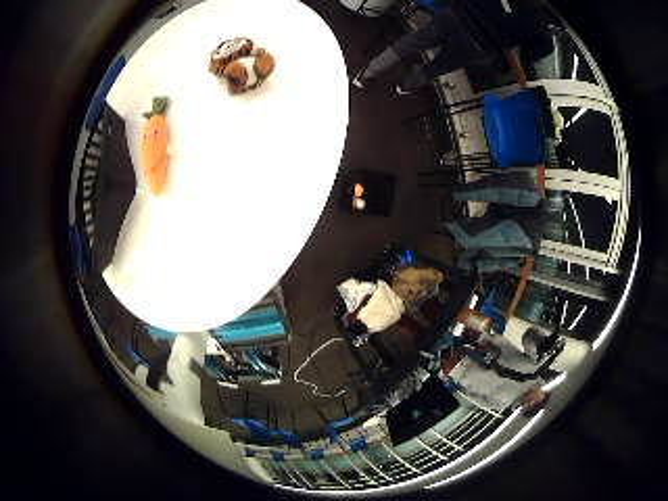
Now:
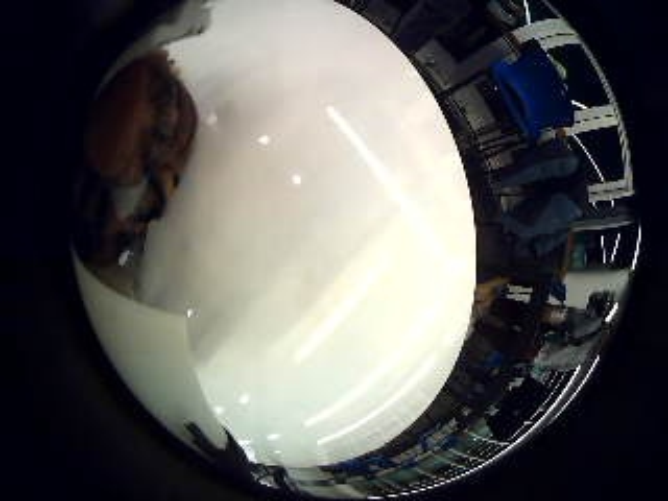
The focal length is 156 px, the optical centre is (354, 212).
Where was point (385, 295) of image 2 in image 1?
[292, 128]
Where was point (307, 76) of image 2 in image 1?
[298, 71]
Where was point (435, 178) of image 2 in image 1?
[325, 108]
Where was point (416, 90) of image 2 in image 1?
[337, 81]
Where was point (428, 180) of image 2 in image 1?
[322, 107]
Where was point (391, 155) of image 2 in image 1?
[311, 97]
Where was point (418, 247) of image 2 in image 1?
[309, 122]
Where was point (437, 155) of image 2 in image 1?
[331, 102]
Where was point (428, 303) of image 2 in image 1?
[307, 143]
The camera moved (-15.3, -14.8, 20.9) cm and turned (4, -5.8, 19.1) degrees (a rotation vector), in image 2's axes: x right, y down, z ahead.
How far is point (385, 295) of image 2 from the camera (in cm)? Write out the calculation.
In image 1: (292, 128)
Lens distortion: too large to triangulate
Depth by eye ≈ 8.4 cm
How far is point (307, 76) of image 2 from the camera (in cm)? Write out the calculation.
In image 1: (298, 71)
Lens distortion: too large to triangulate
Depth by eye ≈ 7.4 cm
